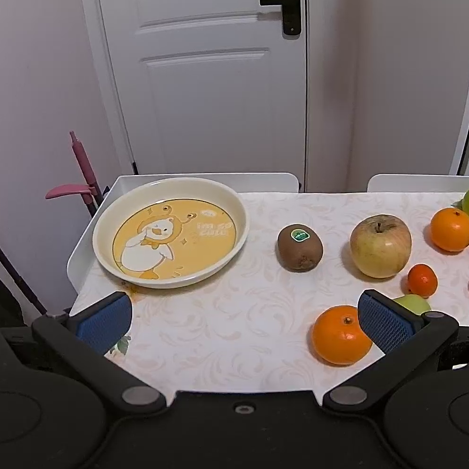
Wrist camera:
If you cut out the yellow apple and the kiwi and pasted them in a row keeping their left-to-right order, which would be leftmost, the yellow apple or the kiwi? The kiwi
The gripper is over the kiwi and must go to the yellow apple. Which way across the image should it move, left or right? Right
